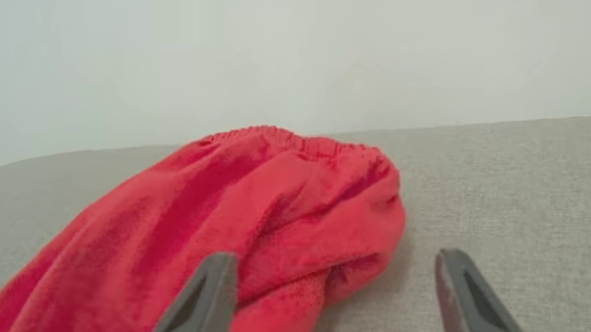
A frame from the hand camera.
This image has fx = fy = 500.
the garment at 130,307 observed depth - 20.5 cm
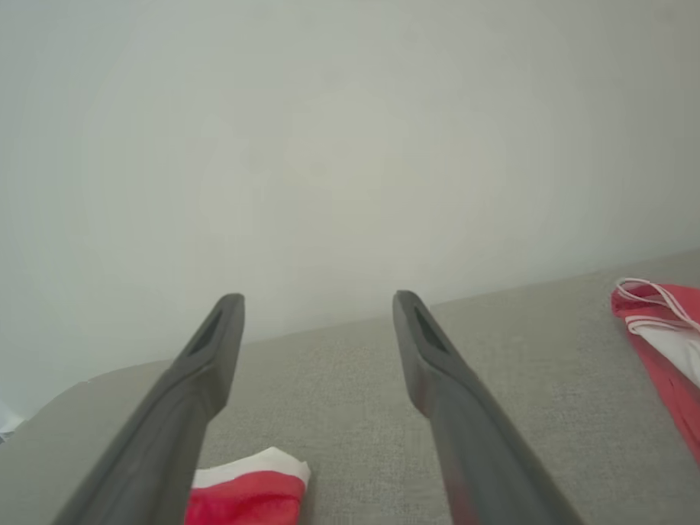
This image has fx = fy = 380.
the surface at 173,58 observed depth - 53.1 cm
